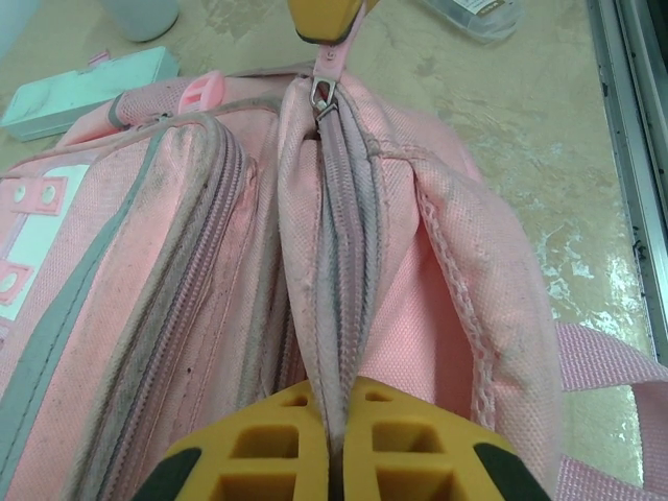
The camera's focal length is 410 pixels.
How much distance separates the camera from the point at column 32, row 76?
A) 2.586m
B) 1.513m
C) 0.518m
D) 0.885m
C)
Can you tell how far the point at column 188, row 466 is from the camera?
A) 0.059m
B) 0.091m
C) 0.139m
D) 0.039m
A)
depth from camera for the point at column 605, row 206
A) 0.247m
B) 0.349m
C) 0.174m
A)
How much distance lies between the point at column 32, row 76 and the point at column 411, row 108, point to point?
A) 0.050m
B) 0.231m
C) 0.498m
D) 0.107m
C)
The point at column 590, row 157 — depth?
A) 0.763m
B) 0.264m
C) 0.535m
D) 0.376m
B)
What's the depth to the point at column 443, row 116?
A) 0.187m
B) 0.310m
B)
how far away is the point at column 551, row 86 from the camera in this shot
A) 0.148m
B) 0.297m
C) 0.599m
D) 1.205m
B)
